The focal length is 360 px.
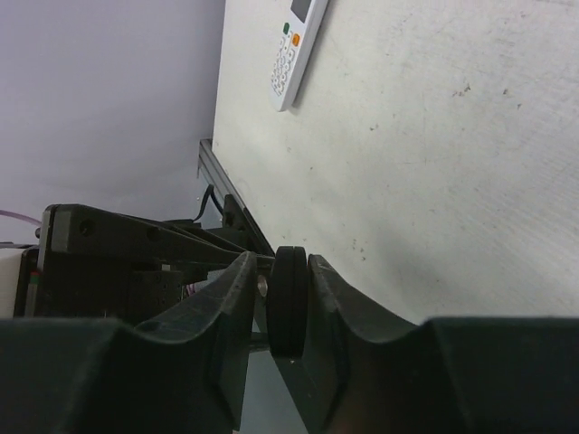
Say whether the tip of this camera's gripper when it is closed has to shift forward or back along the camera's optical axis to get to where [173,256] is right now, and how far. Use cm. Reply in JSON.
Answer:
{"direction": "forward", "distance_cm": 3.7}

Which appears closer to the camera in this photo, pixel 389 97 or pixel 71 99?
pixel 389 97

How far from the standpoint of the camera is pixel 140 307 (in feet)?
0.671

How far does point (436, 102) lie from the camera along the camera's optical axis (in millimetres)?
227

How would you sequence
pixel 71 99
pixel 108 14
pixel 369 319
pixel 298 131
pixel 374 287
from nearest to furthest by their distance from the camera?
pixel 369 319 → pixel 374 287 → pixel 298 131 → pixel 108 14 → pixel 71 99

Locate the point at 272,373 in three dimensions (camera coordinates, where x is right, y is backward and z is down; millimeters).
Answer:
(-21, -507, 226)

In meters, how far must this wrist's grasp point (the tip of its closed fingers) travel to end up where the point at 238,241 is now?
0.372

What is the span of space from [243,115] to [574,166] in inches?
16.99

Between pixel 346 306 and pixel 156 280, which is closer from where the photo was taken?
pixel 346 306

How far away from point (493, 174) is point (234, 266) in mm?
158

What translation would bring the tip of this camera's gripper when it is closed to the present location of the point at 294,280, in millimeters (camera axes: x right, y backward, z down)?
(5, 23, 4)

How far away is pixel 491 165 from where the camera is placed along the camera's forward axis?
19.8cm

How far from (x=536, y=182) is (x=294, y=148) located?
0.257m

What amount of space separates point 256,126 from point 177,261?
0.334 meters

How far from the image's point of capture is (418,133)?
24.3 centimetres

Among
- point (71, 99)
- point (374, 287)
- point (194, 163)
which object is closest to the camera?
point (374, 287)

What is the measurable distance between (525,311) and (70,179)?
74.1 centimetres

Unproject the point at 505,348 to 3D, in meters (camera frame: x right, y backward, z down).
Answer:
(0.020, -0.032, 0.012)

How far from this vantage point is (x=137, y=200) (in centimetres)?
76.5

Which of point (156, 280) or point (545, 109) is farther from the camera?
point (156, 280)

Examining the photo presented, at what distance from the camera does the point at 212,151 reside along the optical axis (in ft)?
2.259

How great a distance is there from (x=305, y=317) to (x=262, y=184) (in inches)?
14.72

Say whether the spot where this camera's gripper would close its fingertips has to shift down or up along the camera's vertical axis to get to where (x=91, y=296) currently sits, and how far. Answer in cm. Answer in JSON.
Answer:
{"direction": "down", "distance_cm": 2.1}

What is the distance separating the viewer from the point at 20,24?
51.7 cm

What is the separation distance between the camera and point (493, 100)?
19.4 cm

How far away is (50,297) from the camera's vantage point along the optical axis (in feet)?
0.518

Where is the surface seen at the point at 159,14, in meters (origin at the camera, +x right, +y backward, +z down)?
(-0.211, -0.582, -0.333)
